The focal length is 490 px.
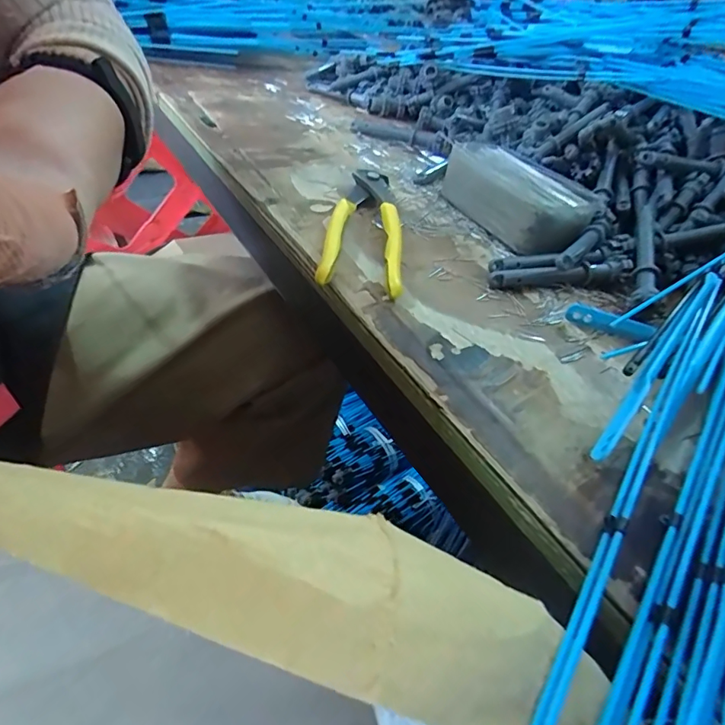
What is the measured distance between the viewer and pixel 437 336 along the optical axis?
25.2 cm

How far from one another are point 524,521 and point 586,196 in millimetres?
250

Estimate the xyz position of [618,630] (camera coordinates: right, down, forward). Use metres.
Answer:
(0.085, 0.089, 0.161)

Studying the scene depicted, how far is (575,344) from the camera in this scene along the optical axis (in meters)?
0.269

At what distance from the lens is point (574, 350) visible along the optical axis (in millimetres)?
267

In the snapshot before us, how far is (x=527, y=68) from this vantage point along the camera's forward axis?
503 mm

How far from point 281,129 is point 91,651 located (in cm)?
44.4

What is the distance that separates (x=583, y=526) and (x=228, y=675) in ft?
0.461

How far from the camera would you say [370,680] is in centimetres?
10.5

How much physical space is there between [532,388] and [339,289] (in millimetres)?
116

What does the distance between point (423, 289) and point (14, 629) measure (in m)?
0.237

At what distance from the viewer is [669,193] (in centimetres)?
34.0

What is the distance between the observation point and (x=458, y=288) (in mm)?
295

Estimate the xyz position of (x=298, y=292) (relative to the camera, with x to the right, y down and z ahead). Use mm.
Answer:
(-41, -45, 311)

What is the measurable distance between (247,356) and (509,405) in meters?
0.264

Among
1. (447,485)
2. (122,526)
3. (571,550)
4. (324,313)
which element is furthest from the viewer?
(324,313)

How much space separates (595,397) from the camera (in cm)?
23.7

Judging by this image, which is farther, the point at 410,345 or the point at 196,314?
the point at 196,314

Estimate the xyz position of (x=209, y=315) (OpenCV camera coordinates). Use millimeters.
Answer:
(-128, -39, 409)

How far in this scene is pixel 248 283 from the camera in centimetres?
41.8

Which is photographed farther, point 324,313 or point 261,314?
point 261,314

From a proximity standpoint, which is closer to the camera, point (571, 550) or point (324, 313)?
point (571, 550)

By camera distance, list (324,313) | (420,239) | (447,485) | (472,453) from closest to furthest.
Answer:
1. (472,453)
2. (447,485)
3. (324,313)
4. (420,239)
